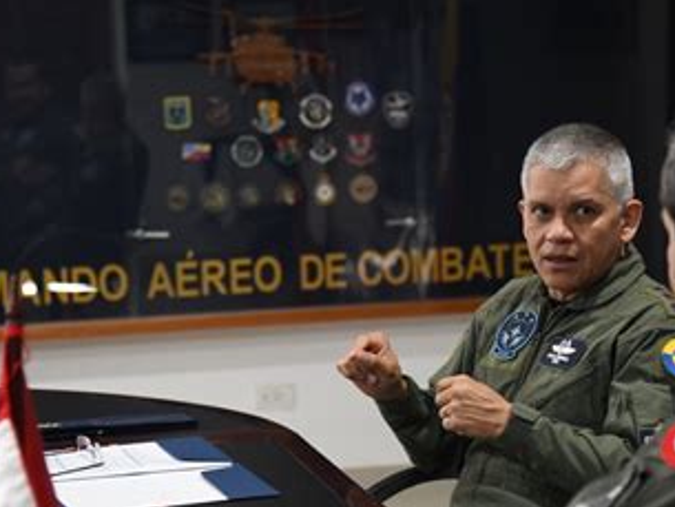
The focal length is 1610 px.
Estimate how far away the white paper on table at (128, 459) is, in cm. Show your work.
Edges: (48, 466), (221, 451)
Actual size ≈ 31.0 cm
Apparent size = √((221 − 48)² + (466 − 451)²) = 174 px
Distance from the camera = focal length × actual size / apparent size = 1610 × 31.0 / 174 = 286.8 cm
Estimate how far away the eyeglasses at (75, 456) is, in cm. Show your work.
Edges: (47, 467), (100, 445)
Actual size ≈ 10.3 cm
Apparent size = √((100 − 47)² + (467 − 445)²) = 57 px
Distance from the camera = focal length × actual size / apparent size = 1610 × 10.3 / 57 = 290.9 cm
